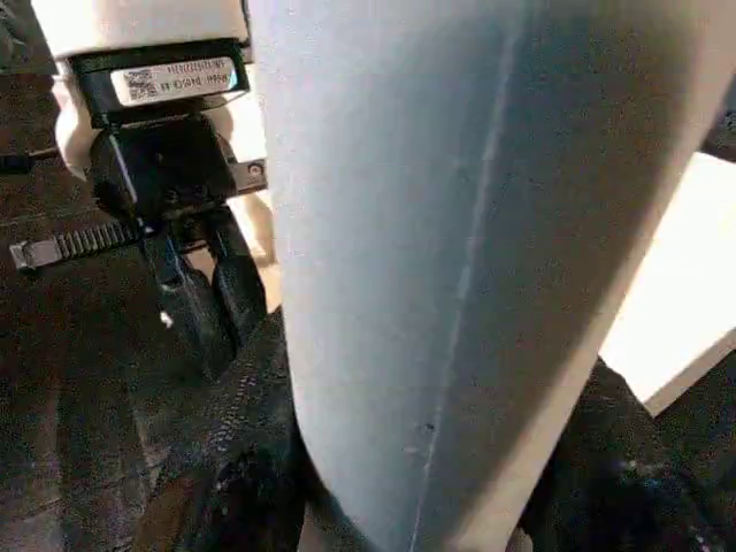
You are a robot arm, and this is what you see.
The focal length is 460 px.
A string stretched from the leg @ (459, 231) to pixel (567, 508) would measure 55 mm.
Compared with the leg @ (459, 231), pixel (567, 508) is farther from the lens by 29 mm.
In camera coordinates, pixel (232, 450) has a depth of 66 mm.
